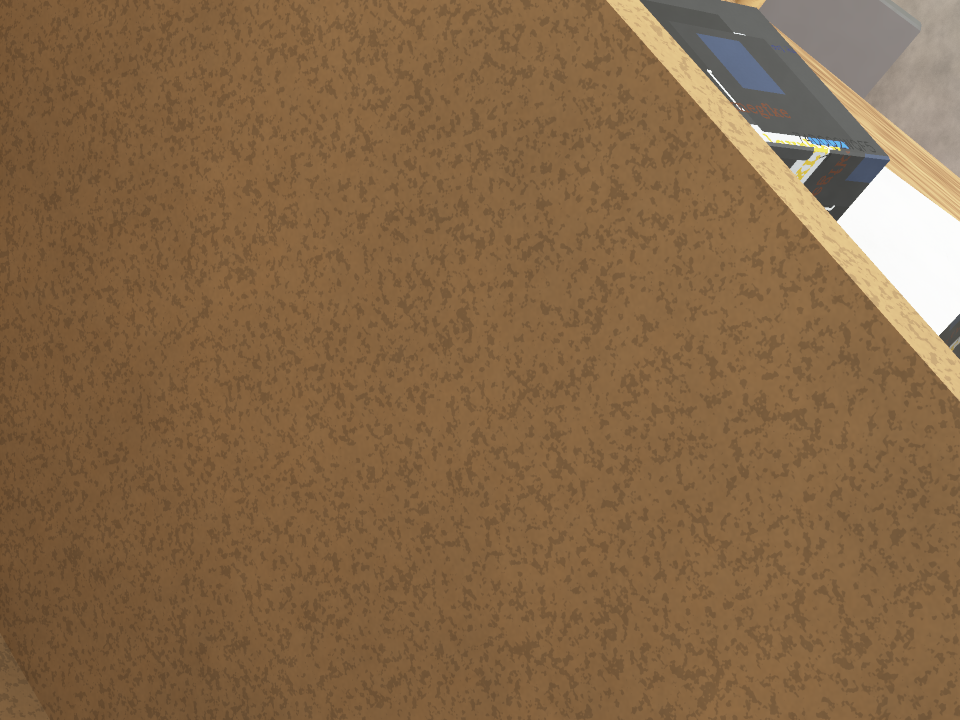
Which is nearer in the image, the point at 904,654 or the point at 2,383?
the point at 904,654

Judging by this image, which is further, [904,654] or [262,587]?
[262,587]

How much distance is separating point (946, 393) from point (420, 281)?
84 millimetres

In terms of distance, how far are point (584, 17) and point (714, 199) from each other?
0.105ft

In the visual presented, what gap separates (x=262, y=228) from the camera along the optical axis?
0.306 metres

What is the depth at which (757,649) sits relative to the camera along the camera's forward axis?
25.2 centimetres

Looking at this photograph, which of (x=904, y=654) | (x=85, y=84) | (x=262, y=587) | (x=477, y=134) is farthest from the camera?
(x=85, y=84)

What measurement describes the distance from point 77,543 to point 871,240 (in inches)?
18.22

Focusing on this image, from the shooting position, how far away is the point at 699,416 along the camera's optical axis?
0.256 metres

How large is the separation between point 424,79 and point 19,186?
0.312ft

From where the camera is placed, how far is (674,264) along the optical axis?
257 mm

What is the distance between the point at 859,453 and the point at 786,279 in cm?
2.4

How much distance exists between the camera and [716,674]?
256mm

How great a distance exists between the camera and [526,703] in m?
0.277

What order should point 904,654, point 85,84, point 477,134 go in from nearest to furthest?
point 904,654 < point 477,134 < point 85,84

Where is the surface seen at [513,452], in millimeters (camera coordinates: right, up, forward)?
(5, -13, 276)

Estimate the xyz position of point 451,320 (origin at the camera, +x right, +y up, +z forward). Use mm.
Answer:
(-4, 6, 282)

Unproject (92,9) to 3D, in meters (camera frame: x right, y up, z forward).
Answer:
(-0.064, 0.058, 0.329)

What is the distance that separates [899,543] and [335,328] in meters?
0.097

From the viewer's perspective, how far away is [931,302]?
2.397ft

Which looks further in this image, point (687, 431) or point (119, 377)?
point (119, 377)

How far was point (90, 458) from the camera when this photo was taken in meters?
0.336

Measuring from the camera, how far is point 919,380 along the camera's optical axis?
0.236 metres
